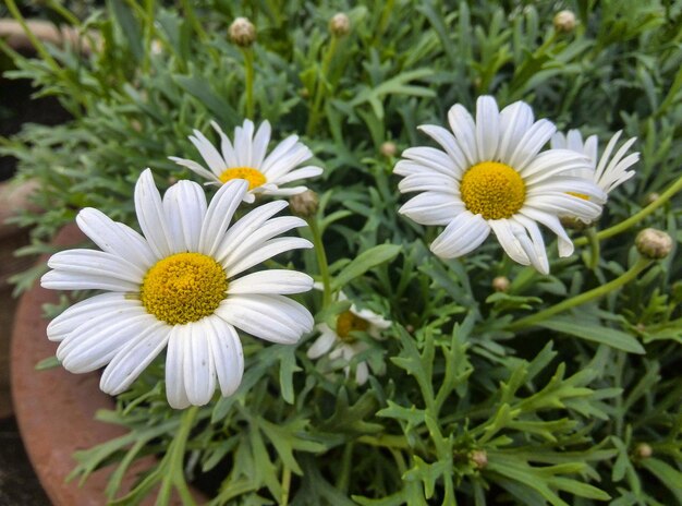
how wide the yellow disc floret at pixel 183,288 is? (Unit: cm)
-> 1.5 centimetres.
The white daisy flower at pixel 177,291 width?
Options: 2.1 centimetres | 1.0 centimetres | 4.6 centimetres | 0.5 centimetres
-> 4.6 centimetres
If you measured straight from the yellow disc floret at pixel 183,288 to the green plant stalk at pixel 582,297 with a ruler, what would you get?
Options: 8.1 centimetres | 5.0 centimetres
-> 8.1 centimetres
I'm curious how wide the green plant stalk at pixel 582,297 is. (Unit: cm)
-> 0.2 centimetres.
